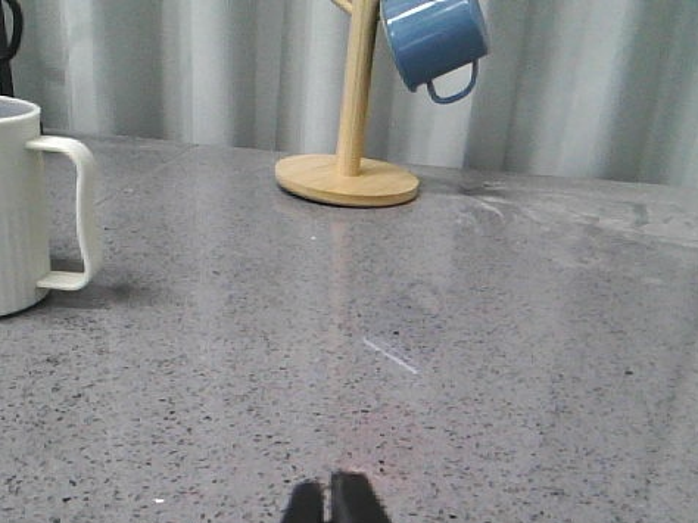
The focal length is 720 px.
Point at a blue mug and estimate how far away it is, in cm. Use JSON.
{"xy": [435, 36], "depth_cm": 53.3}
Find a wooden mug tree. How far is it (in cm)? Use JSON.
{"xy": [343, 177], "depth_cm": 61.5}
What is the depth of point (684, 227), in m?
0.592
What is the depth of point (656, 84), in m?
0.708
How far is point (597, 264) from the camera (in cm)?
49.5
